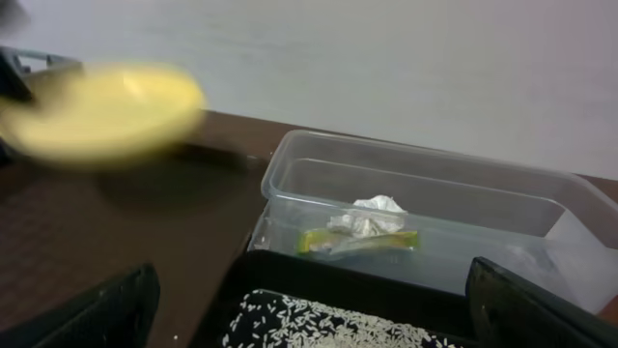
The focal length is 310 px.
Prompt: Of the two, pixel (70,172) and pixel (468,33), which is closest to the camera?
Response: Pixel (70,172)

Prompt: Is pixel (307,331) further back in the scene than pixel (174,59)? Return a boolean.
Response: False

Prompt: Not the pixel distance, the real one: how far is pixel (238,57) from pixel (487,331)? Round it. Spell it out.
Response: Fifty-seven centimetres

Prompt: Let me know the depth of pixel (487,331). Round it. Spell it out.
Response: Eight centimetres

Prompt: Could you estimate how far pixel (238,57) is from the camera? Round it. Spell it out.
Response: Fifty-six centimetres

